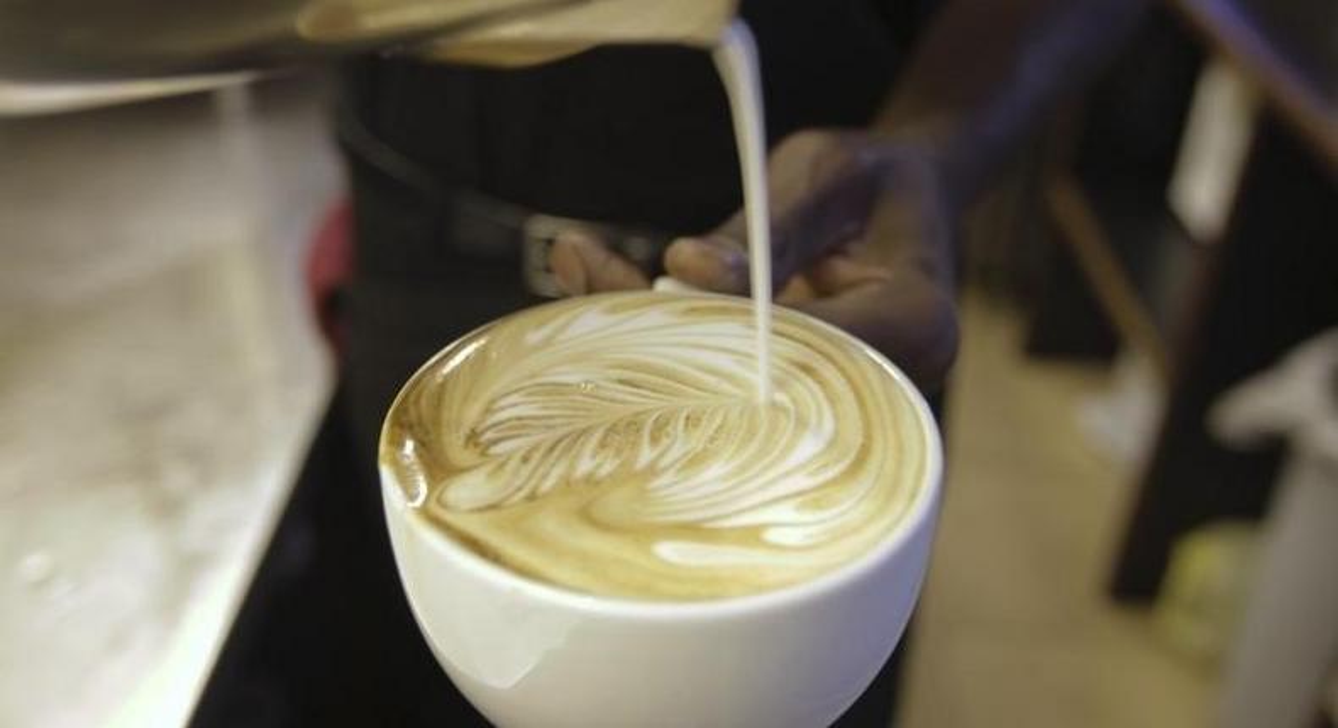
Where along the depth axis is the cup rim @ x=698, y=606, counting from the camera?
Maybe 0.384 metres.
